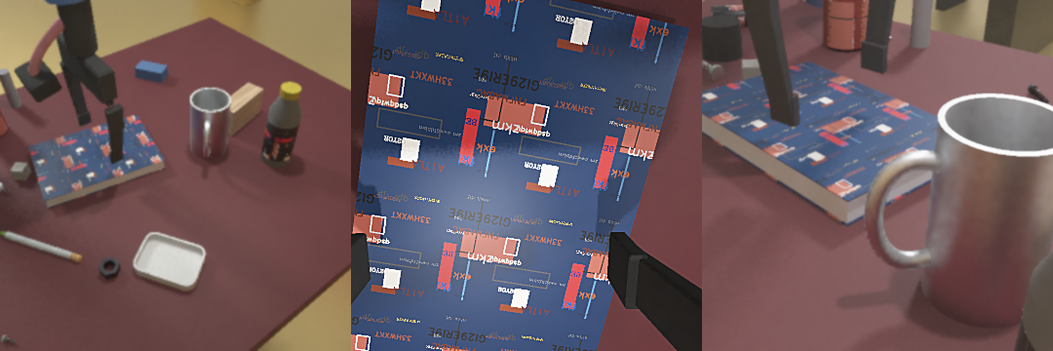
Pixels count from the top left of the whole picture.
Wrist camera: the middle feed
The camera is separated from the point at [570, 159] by 16.9cm.
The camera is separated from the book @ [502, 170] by 16.6cm.
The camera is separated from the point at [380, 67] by 14.9cm.
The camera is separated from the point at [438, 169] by 16.2cm.
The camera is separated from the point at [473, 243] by 17.2cm.
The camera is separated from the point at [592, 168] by 17.1cm.
